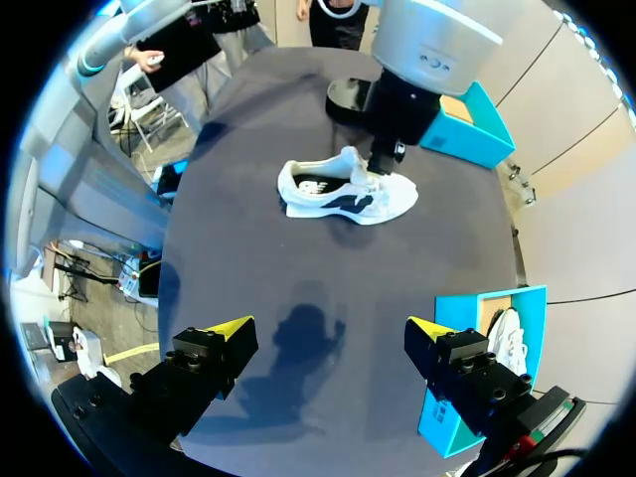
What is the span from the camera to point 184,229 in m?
0.402

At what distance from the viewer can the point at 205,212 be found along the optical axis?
1.364 ft

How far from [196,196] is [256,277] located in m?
0.258

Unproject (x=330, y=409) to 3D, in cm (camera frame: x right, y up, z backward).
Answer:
(-0.4, -35.5, -34.5)

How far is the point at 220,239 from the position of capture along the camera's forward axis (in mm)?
406

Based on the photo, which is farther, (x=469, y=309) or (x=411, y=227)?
(x=411, y=227)

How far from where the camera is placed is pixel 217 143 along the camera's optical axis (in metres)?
0.459

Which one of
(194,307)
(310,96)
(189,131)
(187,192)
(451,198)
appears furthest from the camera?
(189,131)

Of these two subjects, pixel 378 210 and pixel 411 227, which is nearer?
pixel 378 210

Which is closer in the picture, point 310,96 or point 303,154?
point 303,154

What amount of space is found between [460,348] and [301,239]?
378 millimetres

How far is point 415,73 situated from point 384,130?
8.8 cm

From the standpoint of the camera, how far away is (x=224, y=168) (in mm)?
444

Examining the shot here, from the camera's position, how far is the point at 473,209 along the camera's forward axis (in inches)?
19.11

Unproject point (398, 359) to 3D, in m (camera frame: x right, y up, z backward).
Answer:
(0.143, -0.246, -0.384)

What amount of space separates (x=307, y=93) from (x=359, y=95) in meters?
0.469

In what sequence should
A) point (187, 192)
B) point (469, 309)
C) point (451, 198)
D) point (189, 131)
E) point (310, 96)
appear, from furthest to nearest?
point (189, 131) → point (310, 96) → point (451, 198) → point (187, 192) → point (469, 309)

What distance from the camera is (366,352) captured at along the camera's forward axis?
0.383m

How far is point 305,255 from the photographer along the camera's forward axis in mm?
416

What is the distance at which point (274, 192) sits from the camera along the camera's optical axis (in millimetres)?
441

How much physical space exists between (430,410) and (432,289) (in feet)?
0.974

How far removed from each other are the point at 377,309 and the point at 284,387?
10.01 inches

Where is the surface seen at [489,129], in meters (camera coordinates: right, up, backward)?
(0.555, 0.405, -0.498)
